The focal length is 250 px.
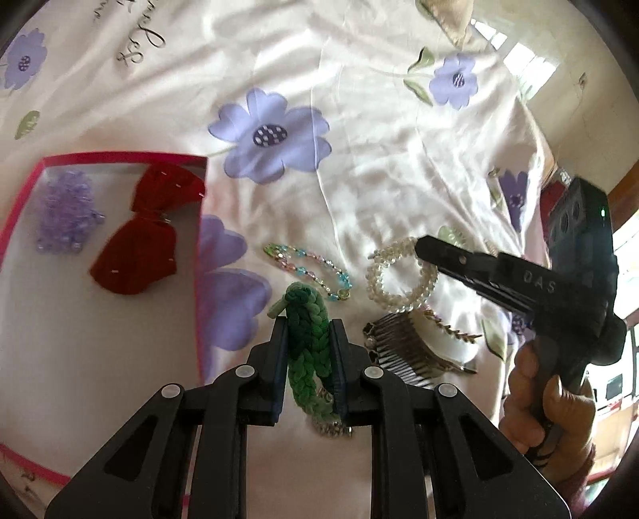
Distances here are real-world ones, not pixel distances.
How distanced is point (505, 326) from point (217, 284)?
40.6 centimetres

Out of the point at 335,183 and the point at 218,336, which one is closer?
the point at 218,336

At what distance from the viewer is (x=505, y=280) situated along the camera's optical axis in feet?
0.335

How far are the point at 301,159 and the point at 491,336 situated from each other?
35.0 centimetres

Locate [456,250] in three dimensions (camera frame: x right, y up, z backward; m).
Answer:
(0.102, 0.009, -0.148)

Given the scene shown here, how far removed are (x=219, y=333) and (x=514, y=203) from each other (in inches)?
31.35

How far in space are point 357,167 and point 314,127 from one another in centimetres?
8.2

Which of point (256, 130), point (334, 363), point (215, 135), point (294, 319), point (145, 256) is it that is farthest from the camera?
point (256, 130)

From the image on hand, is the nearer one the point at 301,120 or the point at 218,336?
the point at 218,336

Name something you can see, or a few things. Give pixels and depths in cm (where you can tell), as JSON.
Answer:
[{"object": "green braided bracelet", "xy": [310, 339]}, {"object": "metal hair comb", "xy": [403, 351], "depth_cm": 19.4}, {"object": "pastel bead bracelet", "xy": [308, 266]}, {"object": "red bow", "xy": [140, 240], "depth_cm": 15.5}, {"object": "silver chain", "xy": [332, 429]}, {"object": "red-rimmed tray", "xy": [120, 159], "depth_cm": 17.7}]

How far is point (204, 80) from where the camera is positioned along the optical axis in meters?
0.249

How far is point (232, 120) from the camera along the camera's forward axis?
0.859ft

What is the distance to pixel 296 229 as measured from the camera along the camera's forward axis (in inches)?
9.60

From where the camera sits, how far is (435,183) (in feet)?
1.215

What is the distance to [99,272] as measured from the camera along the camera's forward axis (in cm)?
13.8

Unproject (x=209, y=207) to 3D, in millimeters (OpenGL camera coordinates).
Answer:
(-99, 55, -228)

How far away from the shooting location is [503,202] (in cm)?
50.8

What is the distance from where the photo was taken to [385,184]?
31.4 cm
